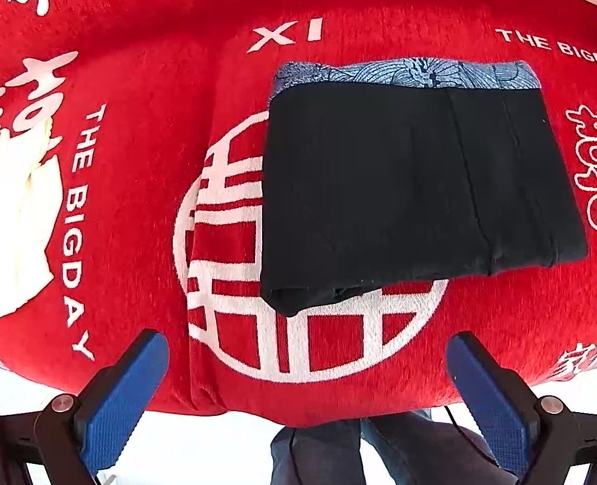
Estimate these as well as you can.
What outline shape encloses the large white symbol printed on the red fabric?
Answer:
a circle
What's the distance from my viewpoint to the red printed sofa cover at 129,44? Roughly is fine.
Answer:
44 centimetres
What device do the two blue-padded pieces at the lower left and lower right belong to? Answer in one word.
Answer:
gripper
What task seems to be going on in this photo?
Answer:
folding clothes
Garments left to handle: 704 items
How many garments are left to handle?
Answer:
704 items
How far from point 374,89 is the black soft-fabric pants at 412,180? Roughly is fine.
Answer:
9 centimetres
